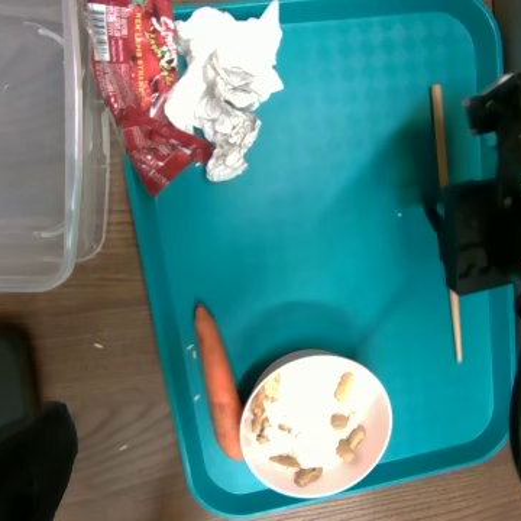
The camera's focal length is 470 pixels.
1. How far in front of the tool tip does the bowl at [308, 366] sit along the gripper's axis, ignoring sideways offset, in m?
0.240 metres
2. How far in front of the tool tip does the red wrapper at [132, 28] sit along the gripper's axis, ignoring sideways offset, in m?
0.273 metres
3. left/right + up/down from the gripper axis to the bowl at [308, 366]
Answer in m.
right: 0.008 metres / down: 0.177 metres
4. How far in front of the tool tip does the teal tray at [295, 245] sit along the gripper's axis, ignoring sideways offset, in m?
0.278 metres
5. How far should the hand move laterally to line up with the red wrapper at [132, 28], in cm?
left: 11.0 centimetres
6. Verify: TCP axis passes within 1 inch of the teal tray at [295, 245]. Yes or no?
no
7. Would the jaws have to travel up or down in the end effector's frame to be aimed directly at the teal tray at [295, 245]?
down
